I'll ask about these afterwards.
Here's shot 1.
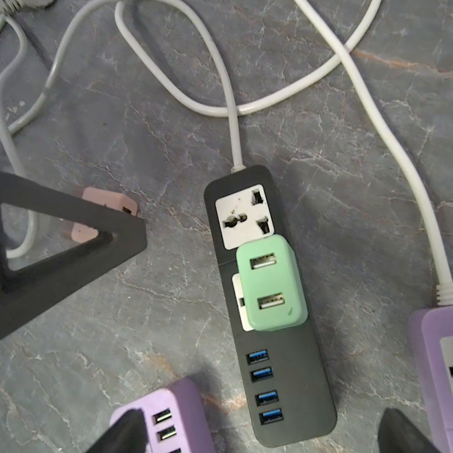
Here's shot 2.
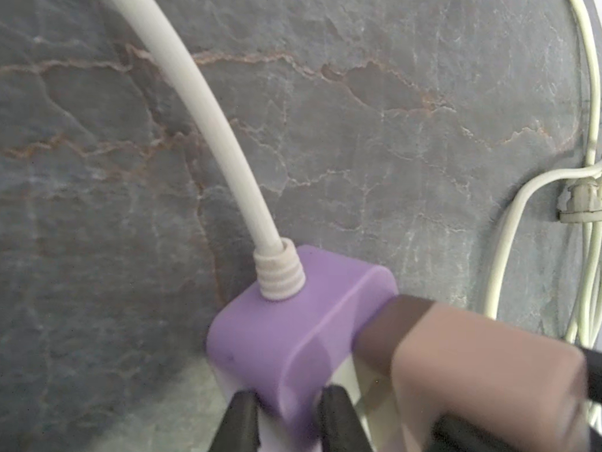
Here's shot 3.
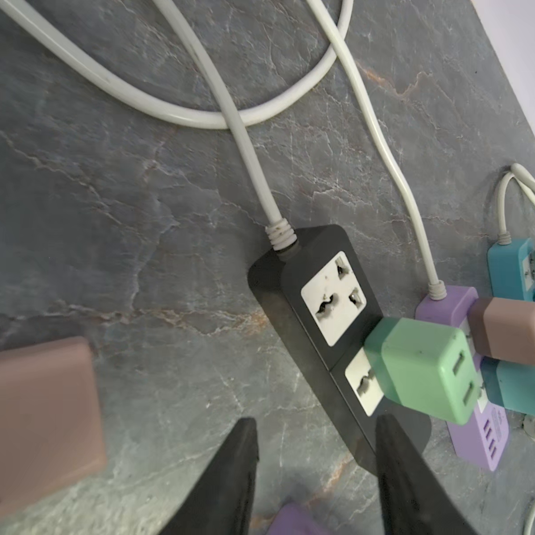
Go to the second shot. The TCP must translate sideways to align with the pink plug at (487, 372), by 1.7 inches right.
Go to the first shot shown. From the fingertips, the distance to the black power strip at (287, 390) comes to 3.6 inches.
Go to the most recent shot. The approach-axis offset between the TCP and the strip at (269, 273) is 2.6 inches.
